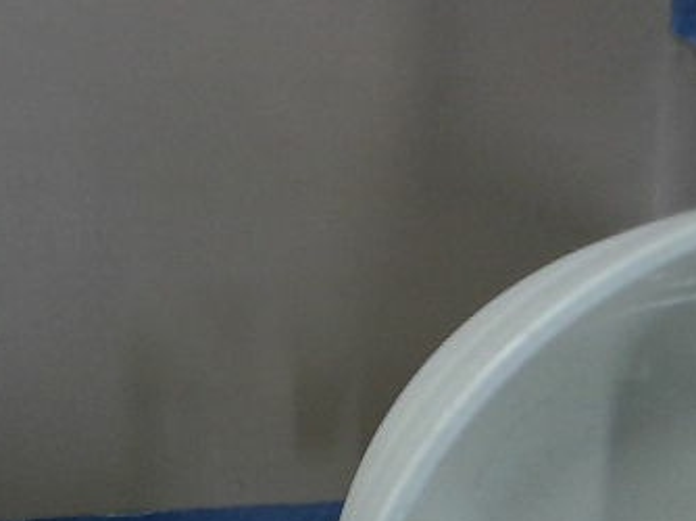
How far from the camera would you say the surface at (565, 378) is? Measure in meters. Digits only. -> 0.201
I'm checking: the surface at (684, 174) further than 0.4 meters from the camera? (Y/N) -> N.
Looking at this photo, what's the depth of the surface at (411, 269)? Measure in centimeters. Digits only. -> 19.8
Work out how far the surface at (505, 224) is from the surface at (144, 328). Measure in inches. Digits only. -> 3.0
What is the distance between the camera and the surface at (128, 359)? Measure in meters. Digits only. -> 0.188
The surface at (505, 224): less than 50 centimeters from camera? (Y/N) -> Y.
